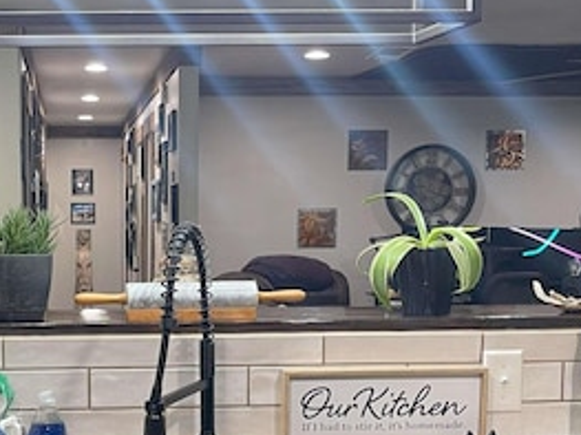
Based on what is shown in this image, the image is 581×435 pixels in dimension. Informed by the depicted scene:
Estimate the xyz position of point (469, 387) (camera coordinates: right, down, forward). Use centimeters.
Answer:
(32, 31, 185)

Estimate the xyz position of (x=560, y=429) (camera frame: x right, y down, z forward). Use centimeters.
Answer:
(49, 39, 189)

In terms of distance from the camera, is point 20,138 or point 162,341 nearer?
point 162,341

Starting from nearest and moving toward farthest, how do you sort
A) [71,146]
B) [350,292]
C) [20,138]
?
[20,138]
[350,292]
[71,146]

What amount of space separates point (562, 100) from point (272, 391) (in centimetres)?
680

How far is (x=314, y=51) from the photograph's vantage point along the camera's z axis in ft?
20.9

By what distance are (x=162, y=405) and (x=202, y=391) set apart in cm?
9

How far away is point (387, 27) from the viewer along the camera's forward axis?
184 centimetres

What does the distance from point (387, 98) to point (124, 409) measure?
6.51 meters

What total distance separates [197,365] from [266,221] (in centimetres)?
621

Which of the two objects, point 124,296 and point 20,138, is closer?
point 124,296

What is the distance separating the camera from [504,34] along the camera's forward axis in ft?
21.4

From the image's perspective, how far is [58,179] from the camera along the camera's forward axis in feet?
34.9

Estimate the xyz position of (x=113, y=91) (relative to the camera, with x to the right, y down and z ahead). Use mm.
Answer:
(-1327, -946, 7517)

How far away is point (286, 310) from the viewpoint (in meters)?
2.06

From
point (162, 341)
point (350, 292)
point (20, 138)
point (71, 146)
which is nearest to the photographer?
point (162, 341)

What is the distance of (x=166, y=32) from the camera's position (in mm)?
1777

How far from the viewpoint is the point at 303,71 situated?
7501 millimetres

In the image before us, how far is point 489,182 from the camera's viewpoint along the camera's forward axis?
809 centimetres

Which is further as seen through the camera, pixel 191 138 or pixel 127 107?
pixel 127 107

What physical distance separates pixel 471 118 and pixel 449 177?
475mm

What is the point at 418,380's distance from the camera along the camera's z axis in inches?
71.9

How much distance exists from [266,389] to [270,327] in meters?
0.11
